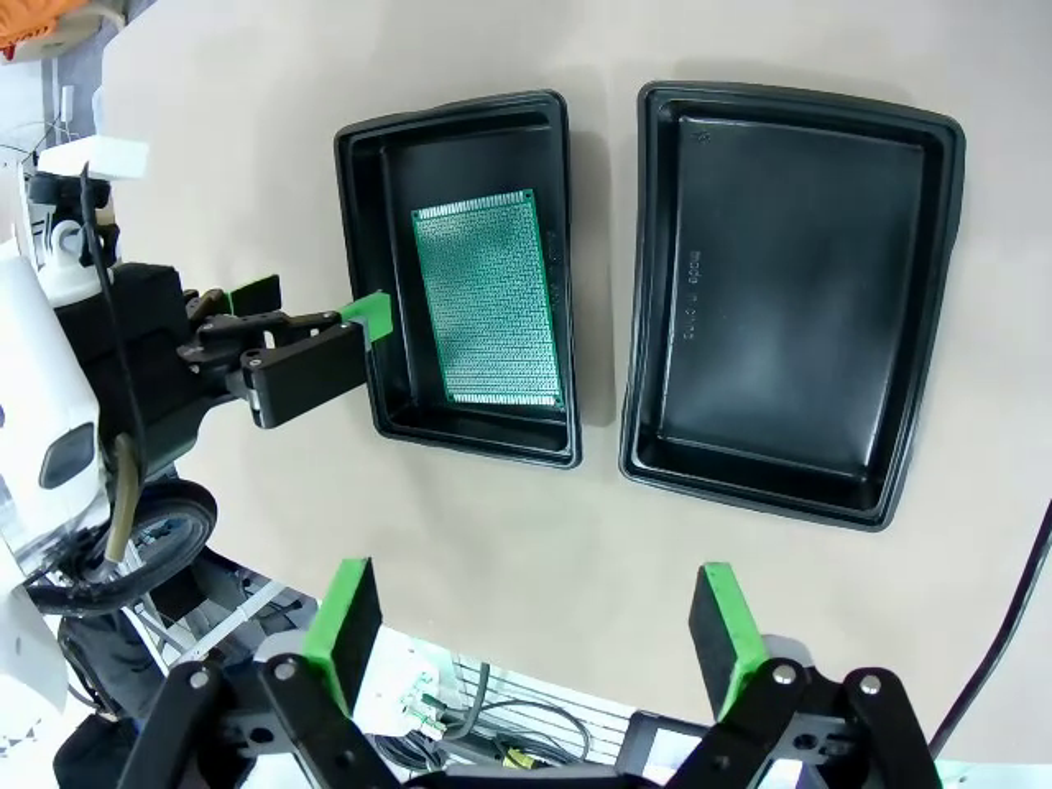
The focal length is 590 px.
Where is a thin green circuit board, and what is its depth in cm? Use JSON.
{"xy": [477, 245], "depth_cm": 31.9}
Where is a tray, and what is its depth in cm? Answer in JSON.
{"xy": [801, 209], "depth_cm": 23.6}
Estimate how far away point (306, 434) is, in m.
0.454
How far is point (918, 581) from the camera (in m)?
0.272
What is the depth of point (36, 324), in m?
0.130
